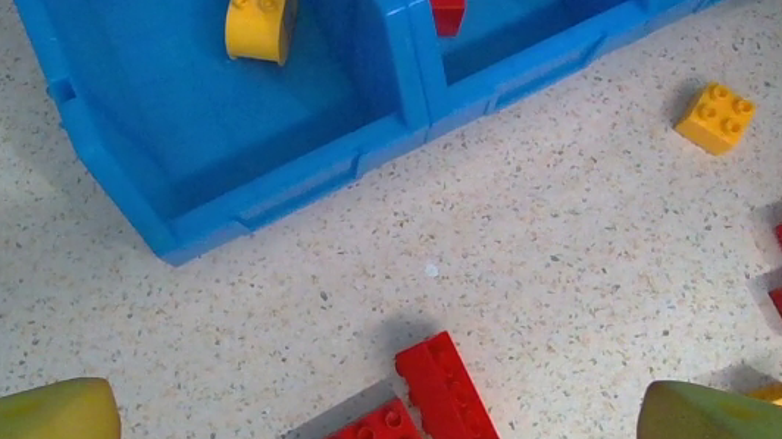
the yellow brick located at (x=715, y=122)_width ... 1.3 in
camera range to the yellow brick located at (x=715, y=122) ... 13.4 in
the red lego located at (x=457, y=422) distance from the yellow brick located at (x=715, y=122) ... 9.2 in
